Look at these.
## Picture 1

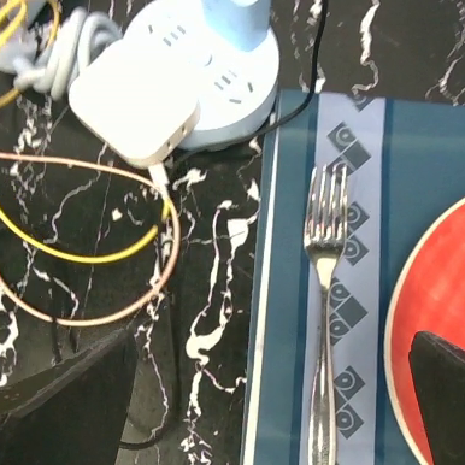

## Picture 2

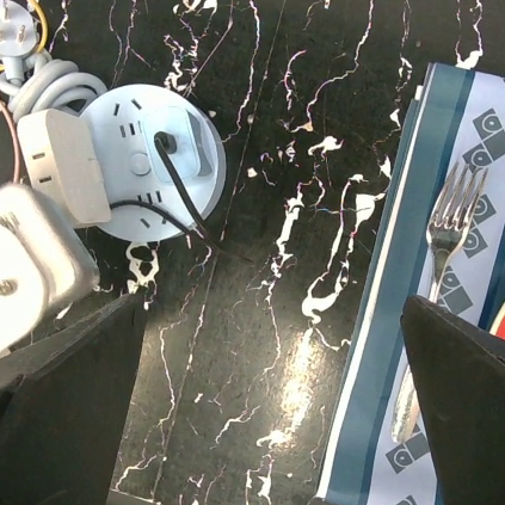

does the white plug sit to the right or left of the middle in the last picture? left
